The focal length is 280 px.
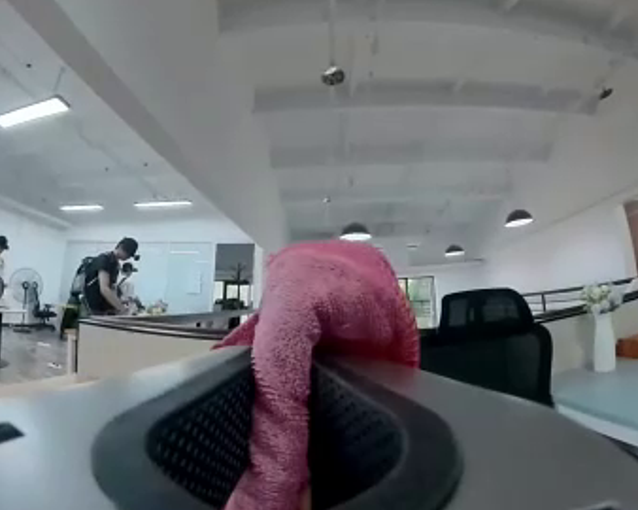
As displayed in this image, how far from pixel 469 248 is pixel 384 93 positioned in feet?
15.863

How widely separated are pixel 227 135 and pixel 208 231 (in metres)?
3.399

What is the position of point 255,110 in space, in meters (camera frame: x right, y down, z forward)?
(-0.805, -1.868, 3.336)

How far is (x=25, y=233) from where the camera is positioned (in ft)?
13.847

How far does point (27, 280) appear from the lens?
4291 millimetres

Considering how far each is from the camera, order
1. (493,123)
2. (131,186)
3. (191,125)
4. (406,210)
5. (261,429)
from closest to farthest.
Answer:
(261,429) → (191,125) → (493,123) → (131,186) → (406,210)

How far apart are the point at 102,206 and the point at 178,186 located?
6.462ft

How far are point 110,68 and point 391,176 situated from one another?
4969 millimetres

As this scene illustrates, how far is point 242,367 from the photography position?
0.295 ft

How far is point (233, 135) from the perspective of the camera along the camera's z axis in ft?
9.185

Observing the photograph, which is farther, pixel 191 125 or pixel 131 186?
pixel 131 186

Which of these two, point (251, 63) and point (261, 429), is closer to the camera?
point (261, 429)

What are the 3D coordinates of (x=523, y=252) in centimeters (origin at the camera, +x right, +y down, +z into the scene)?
(432.5, 5.9, 548.7)

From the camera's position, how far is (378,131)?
408.8cm

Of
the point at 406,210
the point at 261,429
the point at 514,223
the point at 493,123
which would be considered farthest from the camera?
the point at 406,210

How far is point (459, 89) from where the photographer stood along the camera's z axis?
10.794 ft

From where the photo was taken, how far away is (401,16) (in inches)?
79.56

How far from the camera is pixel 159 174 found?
4.839 meters

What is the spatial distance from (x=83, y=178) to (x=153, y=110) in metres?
5.242

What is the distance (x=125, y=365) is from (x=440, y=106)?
4.176 metres

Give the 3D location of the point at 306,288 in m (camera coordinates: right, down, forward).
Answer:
(-0.004, 0.012, 0.101)

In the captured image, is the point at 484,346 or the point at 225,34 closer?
the point at 484,346

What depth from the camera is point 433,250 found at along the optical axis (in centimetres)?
737.4
